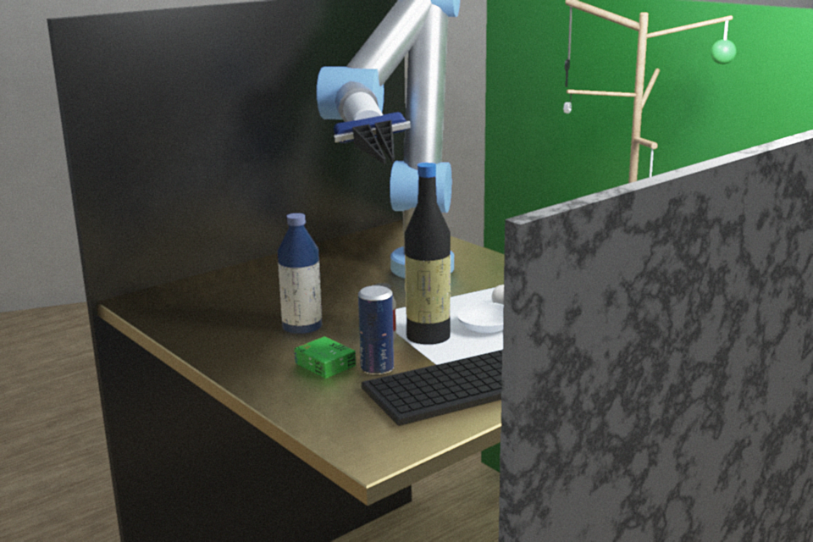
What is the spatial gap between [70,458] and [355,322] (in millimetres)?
1453

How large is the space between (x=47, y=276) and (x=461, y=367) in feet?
9.09

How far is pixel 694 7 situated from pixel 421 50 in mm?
536

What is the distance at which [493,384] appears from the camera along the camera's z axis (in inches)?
57.74

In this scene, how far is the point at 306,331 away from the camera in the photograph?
1697 mm

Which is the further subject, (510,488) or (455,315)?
(455,315)

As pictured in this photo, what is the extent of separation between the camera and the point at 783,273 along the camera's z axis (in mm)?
1257

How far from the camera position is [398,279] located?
6.349ft

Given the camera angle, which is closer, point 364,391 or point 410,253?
point 364,391

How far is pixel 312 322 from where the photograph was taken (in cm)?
169.8

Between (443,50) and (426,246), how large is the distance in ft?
1.62

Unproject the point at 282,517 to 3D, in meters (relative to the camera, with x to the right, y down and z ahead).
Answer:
(-0.291, 0.577, 2.298)

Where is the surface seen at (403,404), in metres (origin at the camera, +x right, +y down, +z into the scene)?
(-0.004, 0.193, 1.414)

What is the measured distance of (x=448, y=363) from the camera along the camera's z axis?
1.54 meters

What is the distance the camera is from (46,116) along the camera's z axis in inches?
143.82

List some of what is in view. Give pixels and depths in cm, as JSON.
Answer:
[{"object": "bowl", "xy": [482, 317], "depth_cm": 173.4}, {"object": "ball", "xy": [723, 52], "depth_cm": 170.0}]

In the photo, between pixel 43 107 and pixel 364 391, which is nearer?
pixel 364 391

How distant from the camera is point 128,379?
1937 millimetres
